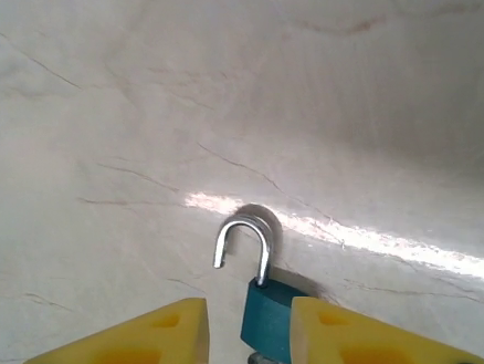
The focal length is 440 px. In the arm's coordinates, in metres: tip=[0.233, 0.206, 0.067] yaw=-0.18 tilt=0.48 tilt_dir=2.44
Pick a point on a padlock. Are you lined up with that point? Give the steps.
Padlock: pixel (269, 308)
Where the gripper would land: (318, 225)
Offset right in the image ≈ -0.014 m
Offset up in the image ≈ -0.028 m
Image right, in the arm's axes = (cos(yaw), sin(yaw)) = (cos(-0.18), sin(-0.18)) = (0.984, -0.179)
Image up, in the arm's axes = (-sin(yaw), cos(yaw)) = (0.179, 0.984)
Move = offset right × image right + offset up × image up = -0.014 × (0.984, -0.179) + (-0.028) × (0.179, 0.984) = (-0.019, -0.025) m
New position = tip + move = (0.233, 0.206) + (-0.019, -0.025) = (0.214, 0.181) m
Length of the move = √((-0.019)² + (-0.025)²) = 0.031 m
Lined up (within 0.02 m)? 0.031 ≥ 0.02, so no
